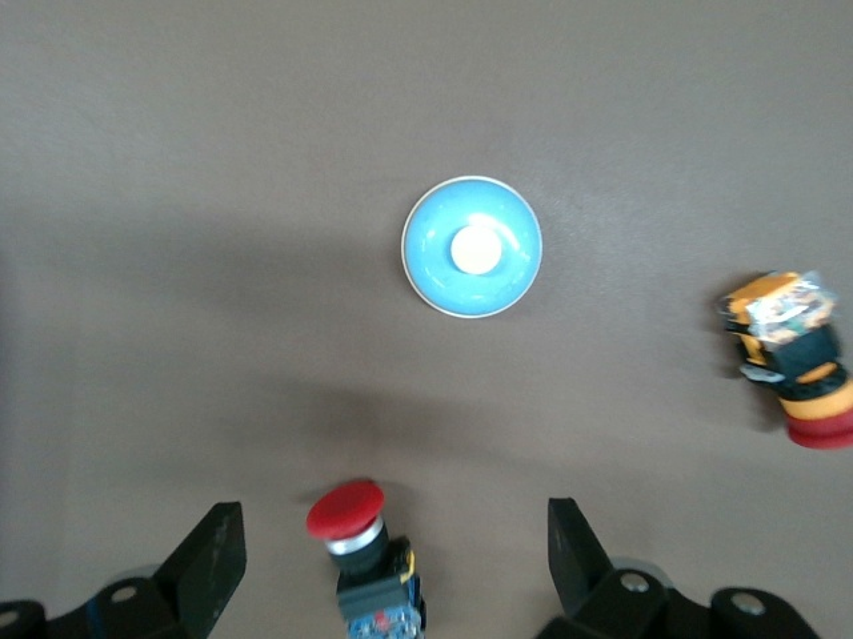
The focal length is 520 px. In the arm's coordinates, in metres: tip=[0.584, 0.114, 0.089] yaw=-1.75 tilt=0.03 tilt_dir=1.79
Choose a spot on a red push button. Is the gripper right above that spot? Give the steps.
Red push button: pixel (361, 547)
Where the gripper would land: (411, 417)
Error right in the picture ~ -0.022 m
Error up in the picture ~ -0.052 m
Picture right, in the arm's axes = (cos(yaw), sin(yaw)) = (cos(-1.75), sin(-1.75)) = (-0.178, -0.984)
Picture up, in the arm's axes = (-sin(yaw), cos(yaw)) = (0.984, -0.178)
Move = error right * picture right + error up * picture up = -0.022 * (-0.178, -0.984) + (-0.052) * (0.984, -0.178) = (-0.047, 0.031) m
New position = tip + move = (0.584, 0.114) + (-0.047, 0.031) = (0.537, 0.145) m
Distance to move = sqrt((-0.047)**2 + 0.031**2) = 0.056 m
Lined up (within 0.02 m)? 0.056 >= 0.02, so no
